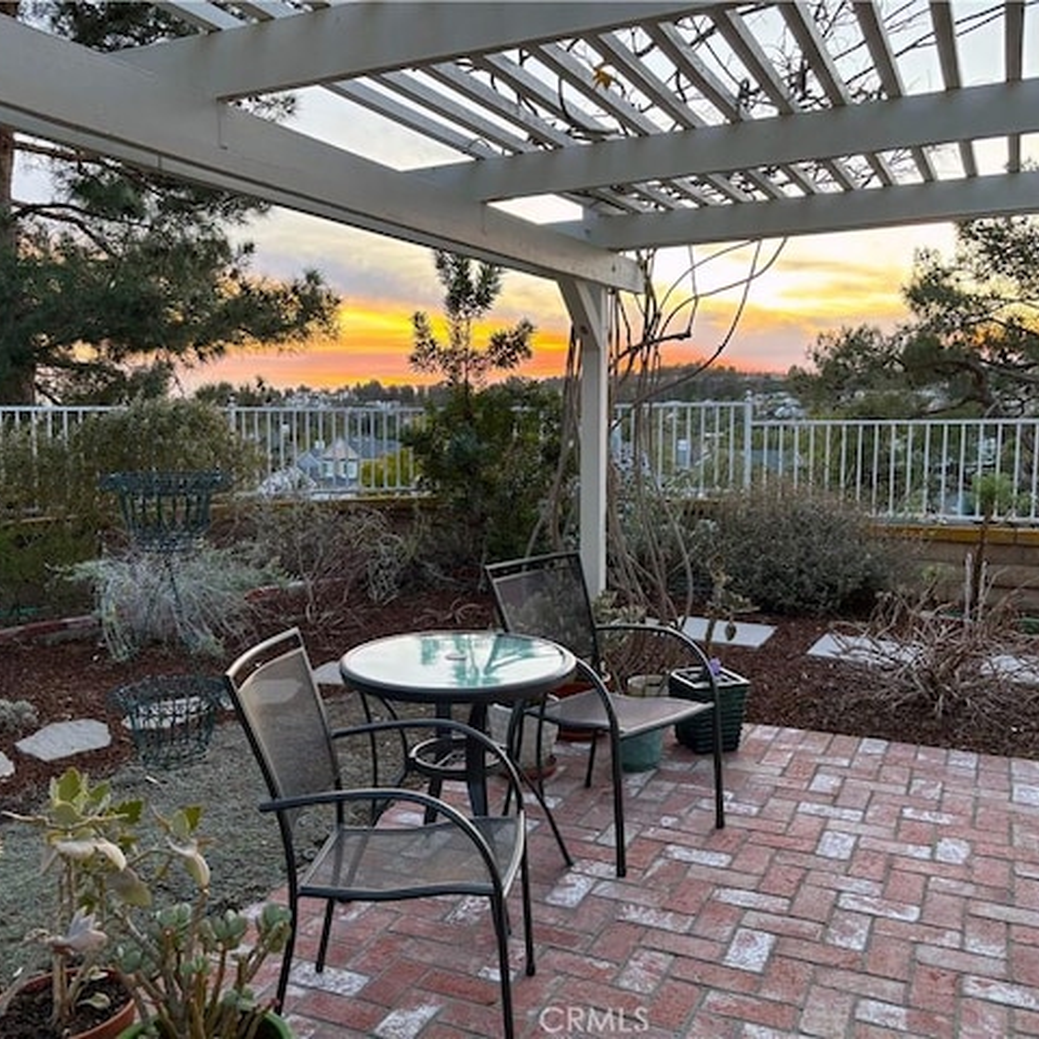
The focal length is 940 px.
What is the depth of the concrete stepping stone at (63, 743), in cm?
393.2
